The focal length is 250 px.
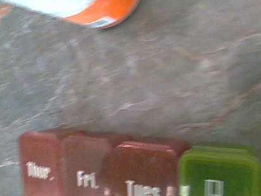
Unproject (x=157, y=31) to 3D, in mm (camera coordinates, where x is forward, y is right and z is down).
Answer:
(115, 13, -30)

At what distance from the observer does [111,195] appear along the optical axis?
0.106 meters

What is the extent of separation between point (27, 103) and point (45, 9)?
0.263ft

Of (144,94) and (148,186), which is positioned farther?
(144,94)

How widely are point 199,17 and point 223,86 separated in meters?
0.031

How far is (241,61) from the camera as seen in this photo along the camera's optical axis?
99mm

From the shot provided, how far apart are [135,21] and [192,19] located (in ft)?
0.090

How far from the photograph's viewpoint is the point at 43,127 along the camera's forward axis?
0.153 metres

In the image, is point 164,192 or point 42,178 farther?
point 42,178

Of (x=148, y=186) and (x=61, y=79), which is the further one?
(x=61, y=79)

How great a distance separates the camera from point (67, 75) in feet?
0.462

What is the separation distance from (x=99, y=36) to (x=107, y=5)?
0.095 feet

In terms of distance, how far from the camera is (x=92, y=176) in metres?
0.109

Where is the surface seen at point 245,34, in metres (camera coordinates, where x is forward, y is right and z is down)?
(0.098, 0.046, -0.026)

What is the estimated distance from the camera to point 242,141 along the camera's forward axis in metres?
0.101

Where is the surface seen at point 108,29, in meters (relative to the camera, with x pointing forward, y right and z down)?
(0.127, -0.011, -0.034)

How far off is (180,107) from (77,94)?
2.29 inches

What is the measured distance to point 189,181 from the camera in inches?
3.43

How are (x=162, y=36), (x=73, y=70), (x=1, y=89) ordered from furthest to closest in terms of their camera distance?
(x=1, y=89) → (x=73, y=70) → (x=162, y=36)

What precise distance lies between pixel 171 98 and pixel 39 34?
0.087m

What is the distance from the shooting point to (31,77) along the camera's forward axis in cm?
15.4

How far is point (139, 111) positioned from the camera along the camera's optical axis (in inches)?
4.81

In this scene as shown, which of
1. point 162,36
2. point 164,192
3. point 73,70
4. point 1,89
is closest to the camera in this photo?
point 164,192
